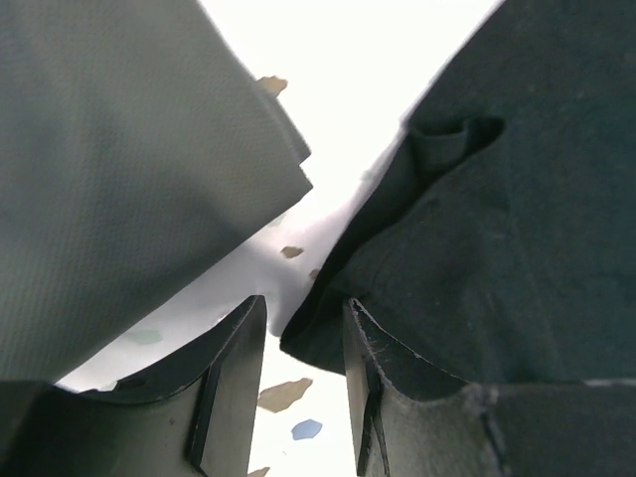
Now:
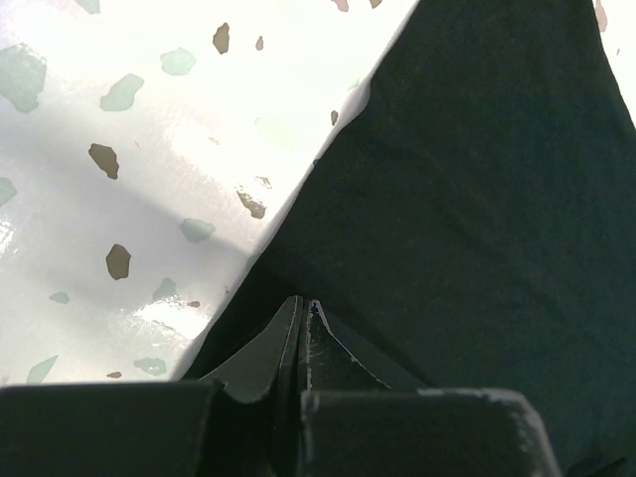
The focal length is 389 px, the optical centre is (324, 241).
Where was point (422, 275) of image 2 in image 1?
out of view
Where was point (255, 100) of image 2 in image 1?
out of view
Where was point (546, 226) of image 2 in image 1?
out of view
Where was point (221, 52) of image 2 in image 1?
out of view
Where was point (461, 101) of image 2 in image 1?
out of view
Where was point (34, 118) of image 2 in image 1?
out of view
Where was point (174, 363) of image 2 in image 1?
[482, 18]
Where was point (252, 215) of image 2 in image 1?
out of view
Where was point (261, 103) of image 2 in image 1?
out of view
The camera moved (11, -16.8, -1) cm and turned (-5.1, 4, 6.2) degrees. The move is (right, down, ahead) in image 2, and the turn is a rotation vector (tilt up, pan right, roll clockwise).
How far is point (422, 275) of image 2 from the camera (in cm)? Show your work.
In image 1: out of view, so can't triangulate
Depth ≈ 22.0 cm
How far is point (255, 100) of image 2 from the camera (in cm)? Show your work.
In image 1: out of view, so can't triangulate
Depth ≈ 15.2 cm
